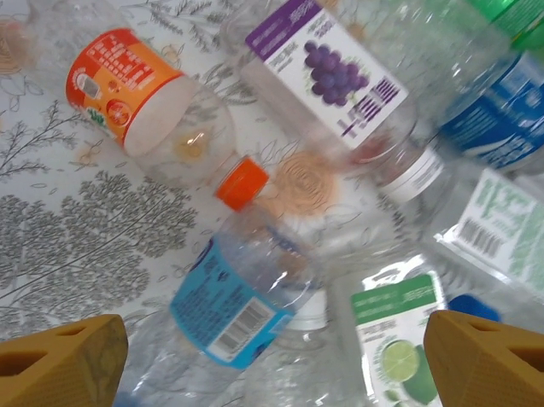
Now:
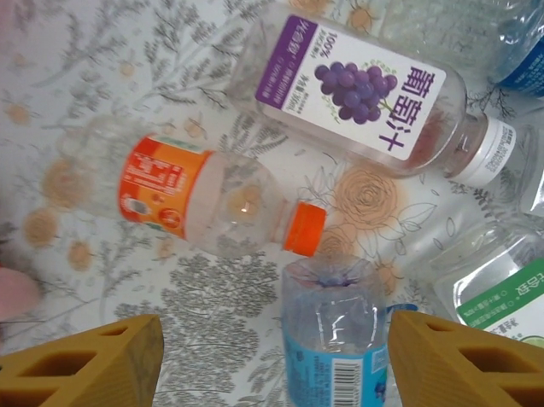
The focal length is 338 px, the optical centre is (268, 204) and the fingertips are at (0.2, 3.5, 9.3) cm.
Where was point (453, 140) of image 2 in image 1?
[394, 151]
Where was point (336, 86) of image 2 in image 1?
[318, 65]
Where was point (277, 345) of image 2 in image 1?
[165, 294]
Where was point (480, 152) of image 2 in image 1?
[412, 168]
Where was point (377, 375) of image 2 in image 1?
[269, 337]
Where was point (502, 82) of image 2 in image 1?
[444, 126]
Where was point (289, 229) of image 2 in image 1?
[227, 177]
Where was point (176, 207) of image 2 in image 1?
[130, 103]
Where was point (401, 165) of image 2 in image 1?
[347, 154]
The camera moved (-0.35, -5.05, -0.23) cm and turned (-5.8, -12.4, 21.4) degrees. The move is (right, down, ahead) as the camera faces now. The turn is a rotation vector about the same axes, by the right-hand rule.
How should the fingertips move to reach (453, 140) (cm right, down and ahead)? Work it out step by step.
In image 1: (394, 151)
Lens distortion: small
Corrected for the turn = (394, 151) rotated by (5.8, 12.4, -21.4) degrees = (449, 45)
Parallax in y = 45 - 140 = -95 px
Pixels from centre = 45 - 204 = -159 px
Depth = (focal length · move down - pixels from centre · move ahead) / parallax = (338 · (-5.05) - (-159) · (-0.23)) / (-95) = (-1706.9 - 36.57) / (-95) = -1743.47 / (-95) = 18.4 cm
Right of the camera ≈ 10.2 cm
Down from the camera ≈ -3.6 cm
From the fingertips = (right, down, depth) - fingertips = (10.2, -3.6, 18.4) - (0.2, 3.5, 9.3) = (10.0, -7.1, 9.1) cm
Between the fingers? no
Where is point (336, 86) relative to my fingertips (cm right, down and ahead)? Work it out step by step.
In image 1: (318, 65)
Lens distortion: small
Corrected for the turn = (318, 65) rotated by (5.8, 12.4, -21.4) degrees = (332, -7)
Parallax in y = -7 - 86 = -93 px
Pixels from centre = -7 - 204 = -211 px
Depth = (focal length · move down - pixels from centre · move ahead) / parallax = (338 · (-5.05) - (-211) · (-0.23)) / (-93) = (-1706.9 - 48.53) / (-93) = -1755.43 / (-93) = 18.9 cm
Right of the camera = (x - centre x) · depth / focal length = (336 - 268) · 18.9 / 338 = 3.8 cm
Down from the camera = (y - centre y) · depth / focal length = (86 - 204) · 18.9 / 338 = -6.6 cm
From the fingertips = (right, down, depth) - fingertips = (3.8, -6.6, 18.9) - (0.2, 3.5, 9.3) = (3.6, -10.1, 9.6) cm
Between the fingers? no
